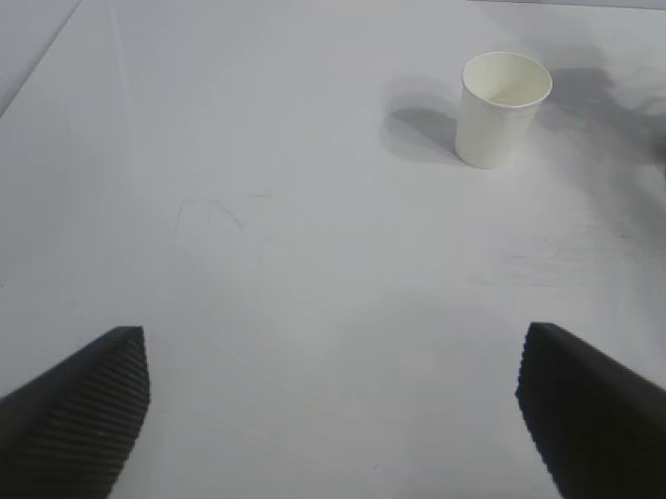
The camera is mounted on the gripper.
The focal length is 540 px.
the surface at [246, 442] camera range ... 13.9 inches
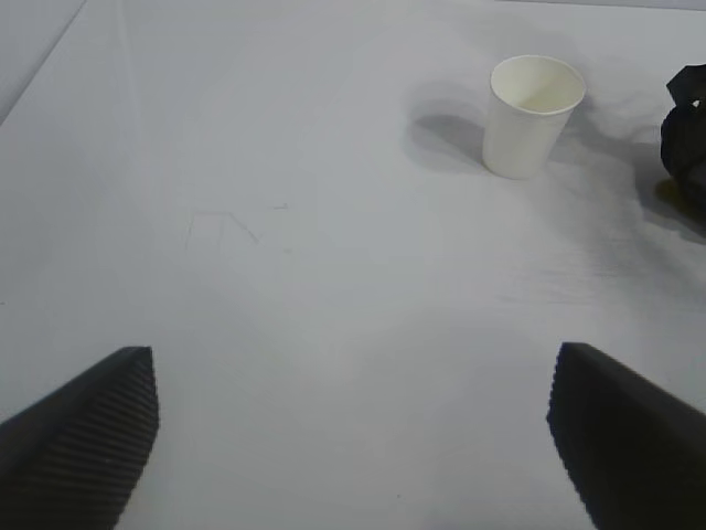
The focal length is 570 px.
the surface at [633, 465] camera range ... 3.7 inches
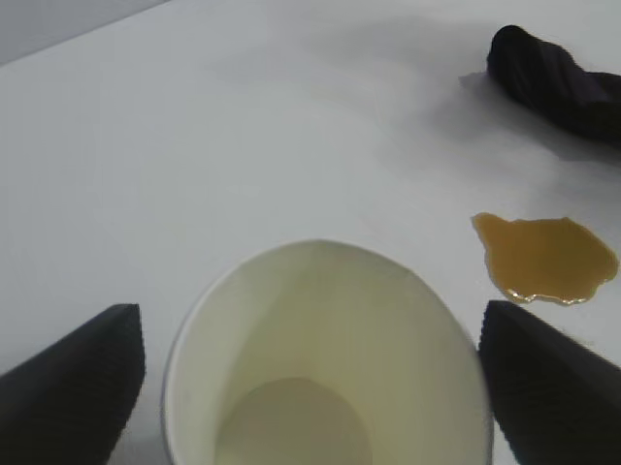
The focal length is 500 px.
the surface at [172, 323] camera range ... 8.4 inches
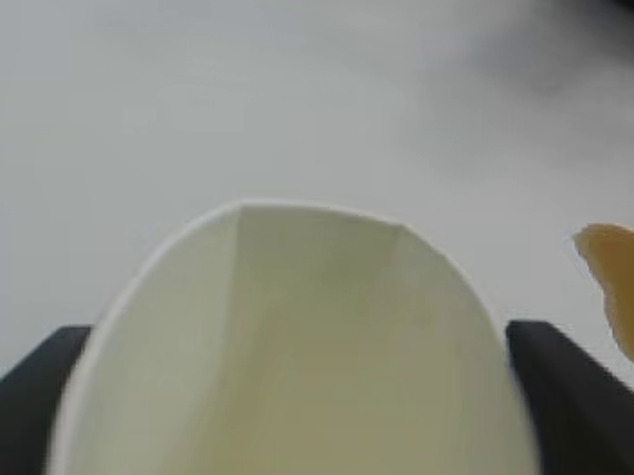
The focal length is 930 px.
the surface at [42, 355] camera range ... 4.3 inches
